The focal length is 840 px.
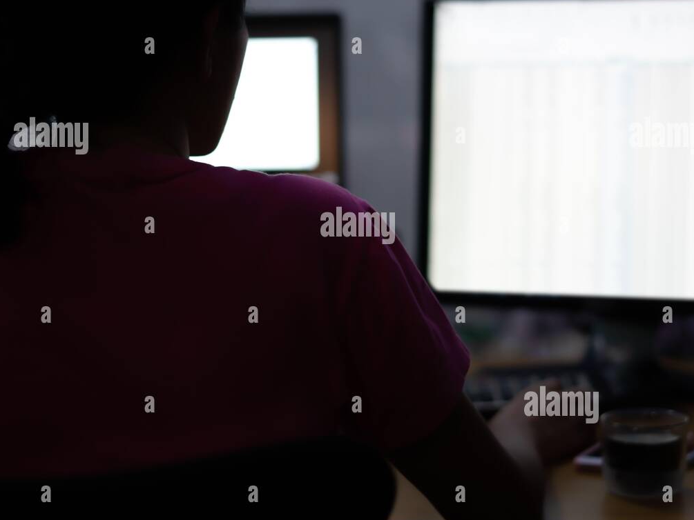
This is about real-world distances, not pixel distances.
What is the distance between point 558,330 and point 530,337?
6 cm

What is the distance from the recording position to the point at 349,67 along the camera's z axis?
68.7 inches

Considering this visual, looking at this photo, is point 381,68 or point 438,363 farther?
point 381,68

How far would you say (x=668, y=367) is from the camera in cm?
116

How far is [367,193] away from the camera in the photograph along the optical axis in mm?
1782

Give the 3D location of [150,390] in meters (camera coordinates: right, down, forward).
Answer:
(-0.12, 0.08, 0.51)

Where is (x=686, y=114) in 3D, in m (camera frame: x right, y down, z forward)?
(0.43, -0.18, 1.04)

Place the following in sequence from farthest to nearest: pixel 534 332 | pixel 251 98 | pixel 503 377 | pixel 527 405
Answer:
pixel 534 332 > pixel 251 98 > pixel 503 377 > pixel 527 405

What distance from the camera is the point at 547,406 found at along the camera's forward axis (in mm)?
869

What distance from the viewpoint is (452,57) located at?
3.68 feet

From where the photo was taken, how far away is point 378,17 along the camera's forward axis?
1.72 metres

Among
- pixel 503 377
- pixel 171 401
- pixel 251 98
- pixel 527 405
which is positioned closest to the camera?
pixel 171 401

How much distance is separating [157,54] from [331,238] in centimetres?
20

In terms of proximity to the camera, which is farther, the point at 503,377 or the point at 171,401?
the point at 503,377

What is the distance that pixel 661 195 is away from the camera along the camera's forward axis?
1058mm

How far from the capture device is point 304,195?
0.56 m

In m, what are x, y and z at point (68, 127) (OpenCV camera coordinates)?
(-0.20, -0.09, 0.59)

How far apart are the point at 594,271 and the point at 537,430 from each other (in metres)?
0.33

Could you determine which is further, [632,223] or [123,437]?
[632,223]

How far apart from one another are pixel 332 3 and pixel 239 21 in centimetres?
111

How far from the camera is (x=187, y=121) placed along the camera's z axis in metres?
0.65

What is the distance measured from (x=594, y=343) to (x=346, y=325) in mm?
730

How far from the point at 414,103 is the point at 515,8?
66 cm
